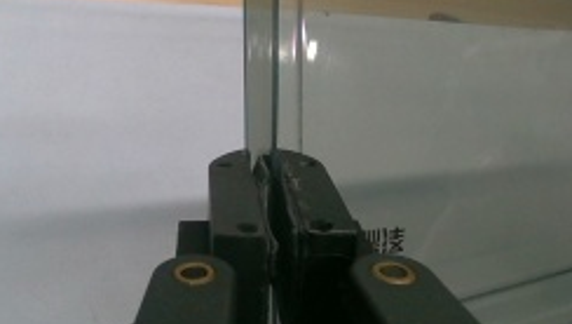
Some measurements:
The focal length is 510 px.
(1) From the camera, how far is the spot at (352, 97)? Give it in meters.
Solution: 0.170 m
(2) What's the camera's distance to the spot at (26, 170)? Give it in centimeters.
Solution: 16.0 cm
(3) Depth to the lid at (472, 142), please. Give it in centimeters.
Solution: 19.7 cm
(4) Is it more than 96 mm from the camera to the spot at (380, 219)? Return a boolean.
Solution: true
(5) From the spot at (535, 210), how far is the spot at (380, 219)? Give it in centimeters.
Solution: 7.5 cm
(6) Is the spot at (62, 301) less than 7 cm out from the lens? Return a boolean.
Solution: false
